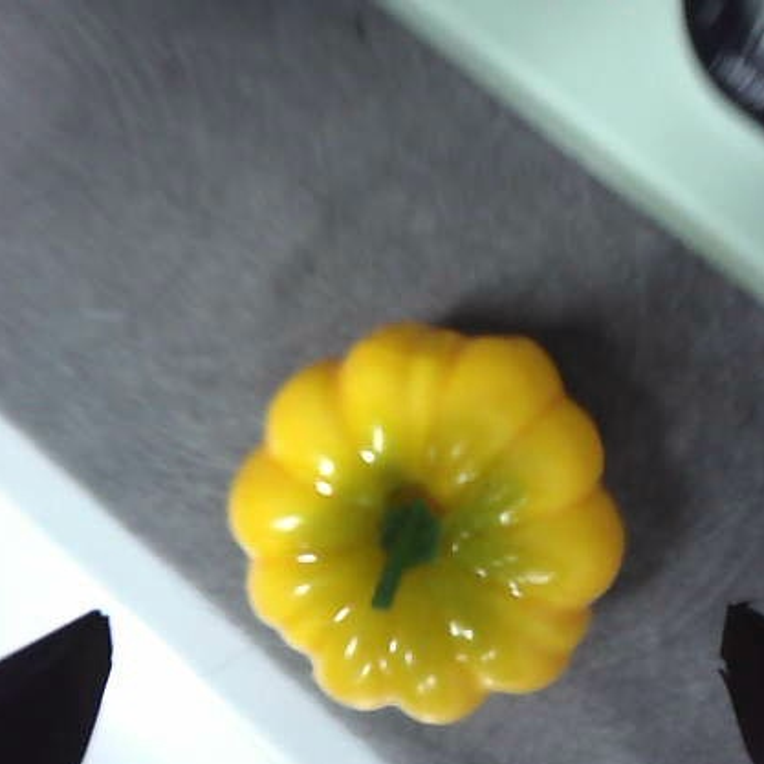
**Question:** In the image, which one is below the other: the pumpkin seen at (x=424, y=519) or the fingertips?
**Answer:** the fingertips

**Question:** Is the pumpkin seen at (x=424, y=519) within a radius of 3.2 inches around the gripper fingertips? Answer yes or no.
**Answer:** yes

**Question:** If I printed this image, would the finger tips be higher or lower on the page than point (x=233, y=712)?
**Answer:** higher

